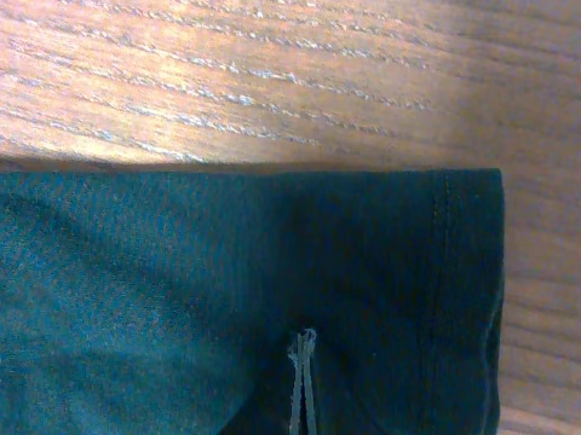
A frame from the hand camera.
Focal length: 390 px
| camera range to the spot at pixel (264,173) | 4 inches |
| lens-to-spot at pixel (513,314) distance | 4 inches |
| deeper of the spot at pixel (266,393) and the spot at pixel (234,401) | the spot at pixel (234,401) |
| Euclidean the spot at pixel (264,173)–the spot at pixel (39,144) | 2 inches |
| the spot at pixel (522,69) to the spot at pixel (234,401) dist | 4 inches |
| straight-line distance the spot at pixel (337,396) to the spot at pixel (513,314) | 2 inches |
